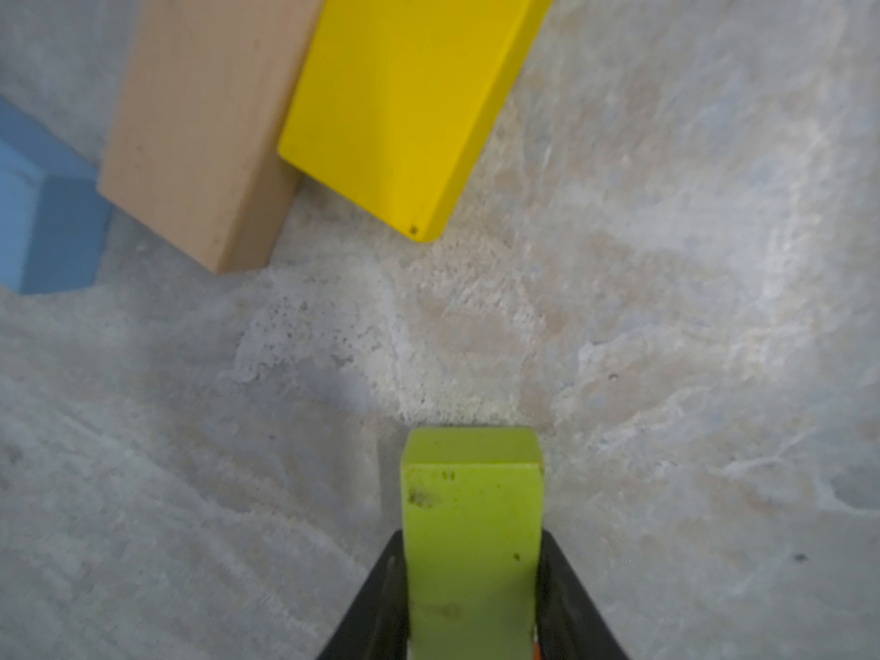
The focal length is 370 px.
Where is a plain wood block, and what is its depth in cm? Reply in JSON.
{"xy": [199, 132], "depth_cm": 6.7}
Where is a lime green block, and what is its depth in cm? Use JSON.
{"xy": [469, 501], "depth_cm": 7.6}
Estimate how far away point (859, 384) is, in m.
0.075
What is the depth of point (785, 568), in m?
0.088
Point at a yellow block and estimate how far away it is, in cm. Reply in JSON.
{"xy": [403, 110], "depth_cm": 6.0}
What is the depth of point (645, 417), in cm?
8.3
